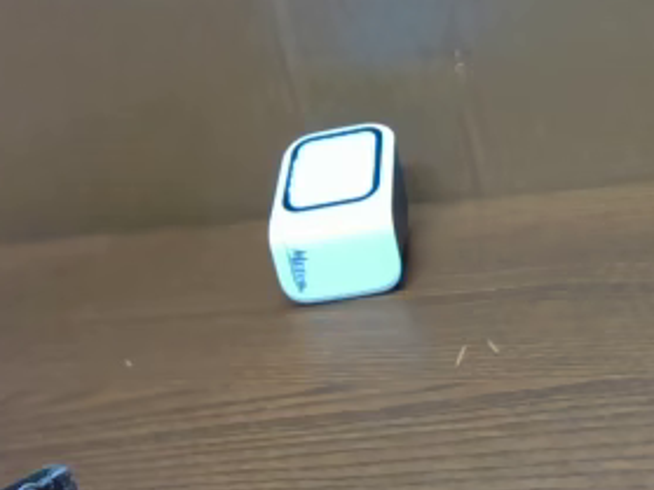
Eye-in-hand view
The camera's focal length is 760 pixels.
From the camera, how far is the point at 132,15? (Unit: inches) 27.7 inches.
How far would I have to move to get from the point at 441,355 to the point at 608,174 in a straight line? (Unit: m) 0.250 meters.
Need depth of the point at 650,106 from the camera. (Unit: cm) 55.7 centimeters.
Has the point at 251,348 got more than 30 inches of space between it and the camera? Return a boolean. False
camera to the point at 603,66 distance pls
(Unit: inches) 21.9 inches.
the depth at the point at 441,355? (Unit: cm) 45.1 centimeters.
